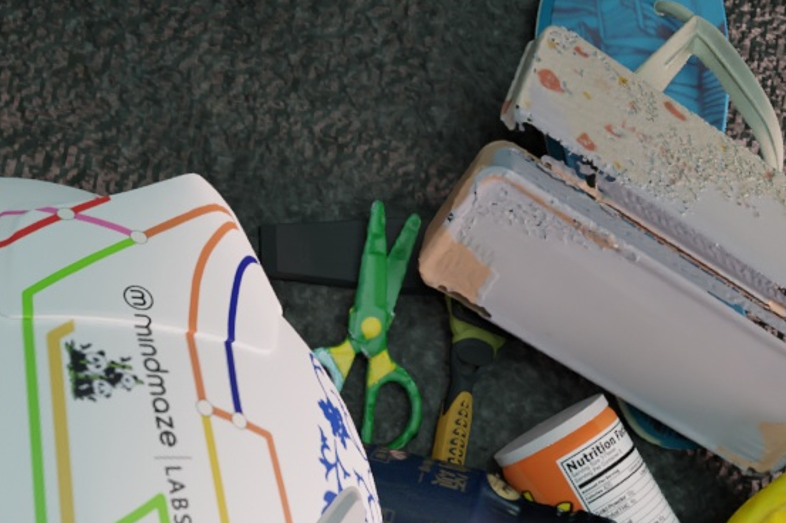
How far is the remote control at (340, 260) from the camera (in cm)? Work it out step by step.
Edges: (256, 244), (416, 257)
Real span across the view ~ 8.0 cm
Apparent span = sqrt((416 - 256)**2 + (257 - 244)**2) = 161 px
Focal length ~ 1300 px
Distance = focal length * real span / apparent span = 1300 * 8.0 / 161 = 64.6 cm
